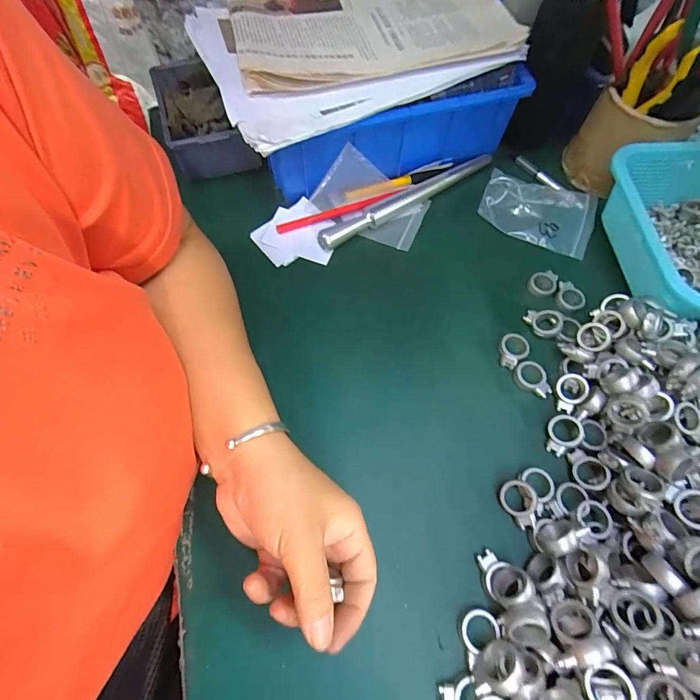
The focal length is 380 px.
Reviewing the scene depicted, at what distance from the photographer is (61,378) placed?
15.8cm

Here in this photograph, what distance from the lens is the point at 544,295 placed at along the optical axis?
0.378 meters

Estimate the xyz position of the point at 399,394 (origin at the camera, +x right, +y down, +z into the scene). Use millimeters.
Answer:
(46, 41, 353)

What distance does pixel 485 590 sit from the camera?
26.6cm

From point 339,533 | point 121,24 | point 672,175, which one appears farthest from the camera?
point 121,24

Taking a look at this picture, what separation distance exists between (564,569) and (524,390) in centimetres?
14.0

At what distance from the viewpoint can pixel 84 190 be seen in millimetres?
176

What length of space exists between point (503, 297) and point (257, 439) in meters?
0.282

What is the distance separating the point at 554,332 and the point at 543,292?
0.159 ft

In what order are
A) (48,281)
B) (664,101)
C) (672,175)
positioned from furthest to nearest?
1. (672,175)
2. (664,101)
3. (48,281)

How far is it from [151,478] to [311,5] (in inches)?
21.48

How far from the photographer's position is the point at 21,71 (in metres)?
0.142

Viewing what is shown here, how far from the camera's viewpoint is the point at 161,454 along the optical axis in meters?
0.216

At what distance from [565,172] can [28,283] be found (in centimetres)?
52.7

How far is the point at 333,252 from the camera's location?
1.310ft

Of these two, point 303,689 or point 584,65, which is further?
point 584,65

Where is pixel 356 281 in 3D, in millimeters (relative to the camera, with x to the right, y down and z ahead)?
(6, -73, 397)

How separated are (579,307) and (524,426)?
0.451 ft

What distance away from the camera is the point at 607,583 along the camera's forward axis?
0.250 meters

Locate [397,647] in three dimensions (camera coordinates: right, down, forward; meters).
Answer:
(0.032, 0.203, 0.257)

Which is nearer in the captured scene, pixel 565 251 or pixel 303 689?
pixel 303 689

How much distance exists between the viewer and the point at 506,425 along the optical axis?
0.327m

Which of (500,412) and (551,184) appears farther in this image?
(551,184)
